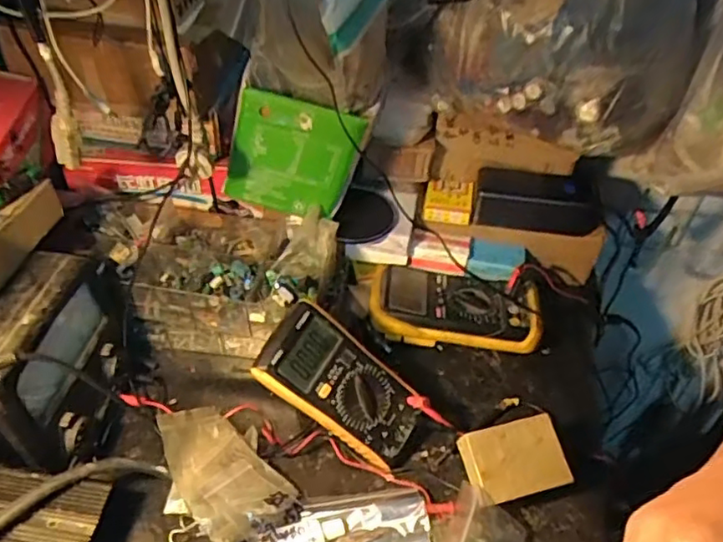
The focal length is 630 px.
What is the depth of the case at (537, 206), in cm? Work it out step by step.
Opposite edges: (475, 196), (602, 208)
Actual span: about 14.7 cm
Apparent span = sqrt((602 - 475)^2 + (208 - 196)^2) = 128 px
Distance = focal length * actual span / apparent span = 630 * 14.7 / 128 = 72.4 cm
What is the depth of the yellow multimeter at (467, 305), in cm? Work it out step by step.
Opposite edges: (369, 301), (542, 321)
Actual span: about 20.0 cm
Apparent span = sqrt((542 - 369)^2 + (321 - 301)^2) = 174 px
Distance = focal length * actual span / apparent span = 630 * 20.0 / 174 = 72.4 cm
